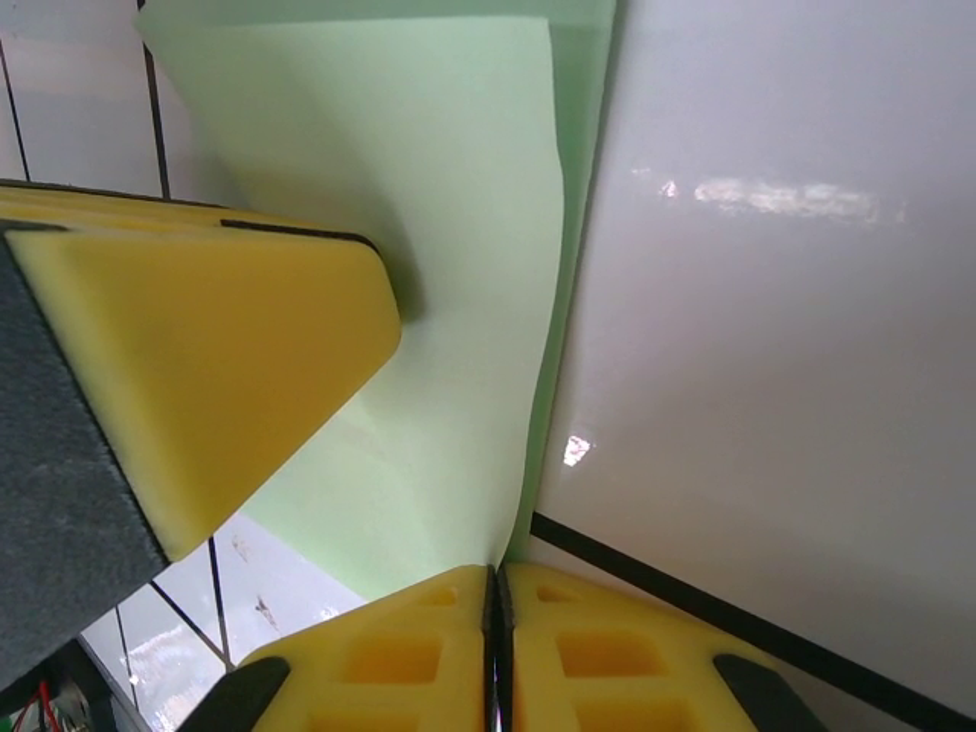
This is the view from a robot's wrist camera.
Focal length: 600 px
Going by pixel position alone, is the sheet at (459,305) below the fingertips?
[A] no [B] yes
[A]
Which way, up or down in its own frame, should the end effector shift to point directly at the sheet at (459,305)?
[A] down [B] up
[B]
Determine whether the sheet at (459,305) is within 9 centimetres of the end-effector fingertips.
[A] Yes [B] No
[A]
